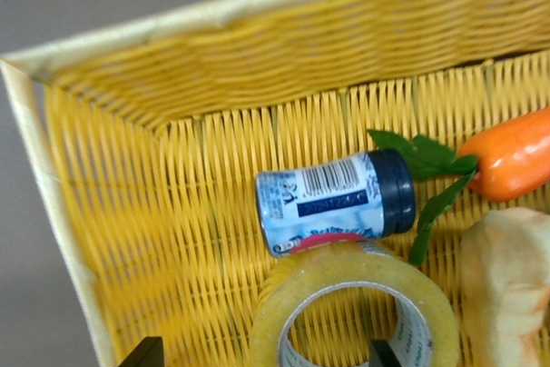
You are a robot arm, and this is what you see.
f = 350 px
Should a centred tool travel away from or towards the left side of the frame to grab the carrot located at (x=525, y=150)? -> Away from.
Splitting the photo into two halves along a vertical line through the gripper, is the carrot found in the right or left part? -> Right.
